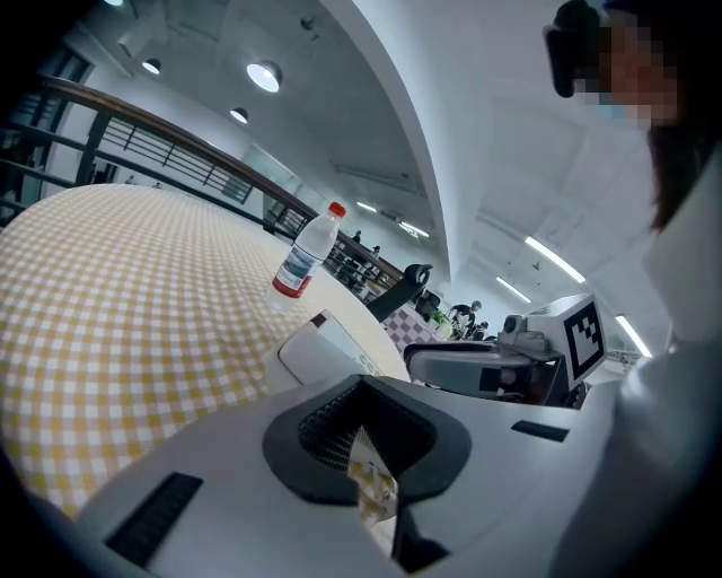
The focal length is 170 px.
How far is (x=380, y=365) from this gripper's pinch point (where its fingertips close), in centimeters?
30.5

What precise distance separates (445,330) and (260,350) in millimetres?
1602

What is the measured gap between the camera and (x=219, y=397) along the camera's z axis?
0.114m

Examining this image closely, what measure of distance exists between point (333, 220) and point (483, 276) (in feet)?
20.036

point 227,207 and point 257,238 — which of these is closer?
point 257,238

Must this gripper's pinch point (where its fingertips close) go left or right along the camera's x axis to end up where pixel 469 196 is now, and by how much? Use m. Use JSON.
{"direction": "right", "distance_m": 2.010}

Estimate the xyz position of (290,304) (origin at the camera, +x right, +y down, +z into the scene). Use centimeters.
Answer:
(-13.3, 2.8, 31.1)

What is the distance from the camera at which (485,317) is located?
4608 millimetres

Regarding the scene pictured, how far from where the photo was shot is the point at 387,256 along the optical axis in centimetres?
609.6

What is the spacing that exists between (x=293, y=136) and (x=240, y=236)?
6392 mm

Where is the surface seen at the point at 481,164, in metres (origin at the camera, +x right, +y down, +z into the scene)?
(2.023, -2.106, 2.109)

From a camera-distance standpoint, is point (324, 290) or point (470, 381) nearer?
point (470, 381)

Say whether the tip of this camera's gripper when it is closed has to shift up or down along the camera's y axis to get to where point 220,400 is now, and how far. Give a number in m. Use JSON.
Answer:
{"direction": "down", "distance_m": 0.048}

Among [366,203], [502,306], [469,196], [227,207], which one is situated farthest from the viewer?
[366,203]

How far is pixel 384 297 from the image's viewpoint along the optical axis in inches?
52.39

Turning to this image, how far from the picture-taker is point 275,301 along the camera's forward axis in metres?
0.298

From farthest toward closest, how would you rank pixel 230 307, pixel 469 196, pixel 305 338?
pixel 469 196, pixel 230 307, pixel 305 338

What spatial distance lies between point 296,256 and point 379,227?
6562mm

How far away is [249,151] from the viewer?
412.4 cm

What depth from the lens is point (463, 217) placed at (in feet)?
9.661

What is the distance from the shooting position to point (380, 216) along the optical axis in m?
6.381

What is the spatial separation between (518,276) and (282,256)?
6.194m

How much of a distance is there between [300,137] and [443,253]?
19.111ft

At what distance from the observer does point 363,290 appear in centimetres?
180.4

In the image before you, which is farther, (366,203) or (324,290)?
(366,203)

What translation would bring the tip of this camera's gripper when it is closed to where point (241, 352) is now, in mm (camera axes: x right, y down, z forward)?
(-151, 23, 65)

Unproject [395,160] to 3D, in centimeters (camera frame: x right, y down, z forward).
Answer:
(89.2, -328.4, 368.3)
